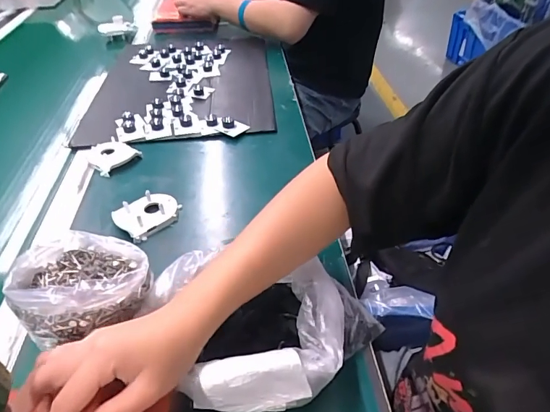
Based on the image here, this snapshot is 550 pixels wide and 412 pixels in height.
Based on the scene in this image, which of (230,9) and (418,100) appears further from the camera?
(418,100)

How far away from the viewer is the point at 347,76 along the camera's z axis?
1.156m

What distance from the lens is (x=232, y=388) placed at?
12.30 inches

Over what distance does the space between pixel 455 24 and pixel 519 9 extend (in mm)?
510

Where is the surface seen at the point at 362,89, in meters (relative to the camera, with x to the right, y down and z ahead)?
(0.259, -0.347, 1.215)

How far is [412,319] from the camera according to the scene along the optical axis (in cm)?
58.0

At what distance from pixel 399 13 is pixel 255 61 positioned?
199.6cm

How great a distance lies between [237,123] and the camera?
2.294 feet

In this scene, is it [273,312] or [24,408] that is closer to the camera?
[24,408]

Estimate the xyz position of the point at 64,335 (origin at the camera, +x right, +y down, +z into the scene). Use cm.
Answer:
(-17.1, 10.5, 33.2)

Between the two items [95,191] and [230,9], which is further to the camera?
[230,9]

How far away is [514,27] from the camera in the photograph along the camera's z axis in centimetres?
140.1

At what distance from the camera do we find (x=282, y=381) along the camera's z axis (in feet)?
1.048

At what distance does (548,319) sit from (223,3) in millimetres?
1016

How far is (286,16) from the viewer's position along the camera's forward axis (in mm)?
1015

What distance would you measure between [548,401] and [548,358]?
0.069ft

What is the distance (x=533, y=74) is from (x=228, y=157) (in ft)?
1.575

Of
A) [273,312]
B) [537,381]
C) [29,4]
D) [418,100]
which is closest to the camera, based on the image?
[537,381]

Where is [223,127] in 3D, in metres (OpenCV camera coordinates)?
(-0.088, -0.134, 0.698)

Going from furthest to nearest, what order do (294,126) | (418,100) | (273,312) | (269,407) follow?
(418,100)
(294,126)
(273,312)
(269,407)

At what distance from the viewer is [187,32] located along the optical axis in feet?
3.494

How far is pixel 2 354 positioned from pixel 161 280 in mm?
187

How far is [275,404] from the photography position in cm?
32.8
